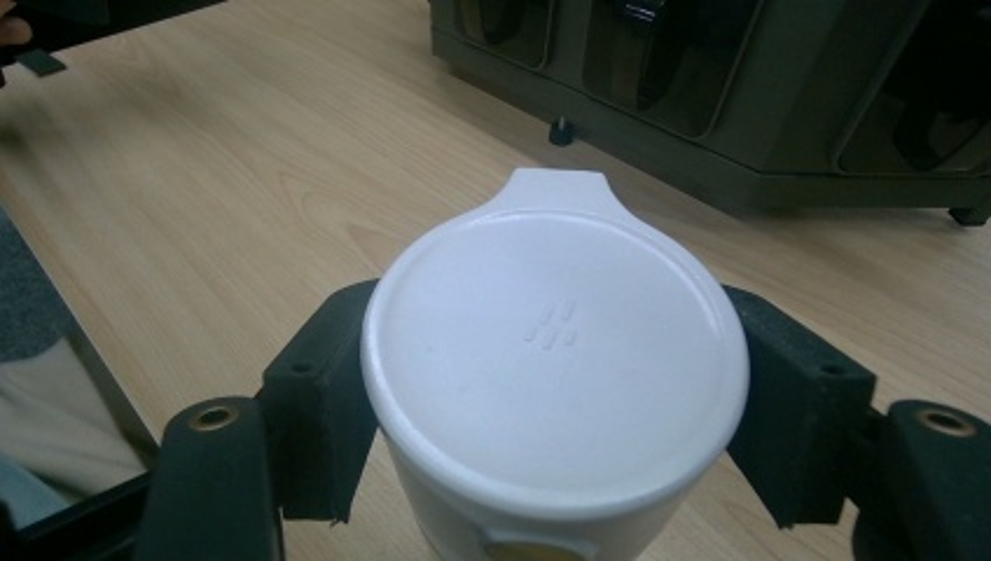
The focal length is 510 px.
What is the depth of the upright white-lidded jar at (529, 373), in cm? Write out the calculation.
True size: about 5.8 cm
Edges: (401, 258), (677, 506)
Size in the image = sqrt((677 - 401)^2 + (506 - 258)^2) = 371 px
Depth = focal length * true size / size in the image = 510 * 5.8 / 371 = 8.0 cm
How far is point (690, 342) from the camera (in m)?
0.079
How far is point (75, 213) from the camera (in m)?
0.307
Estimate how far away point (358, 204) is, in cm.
31.2
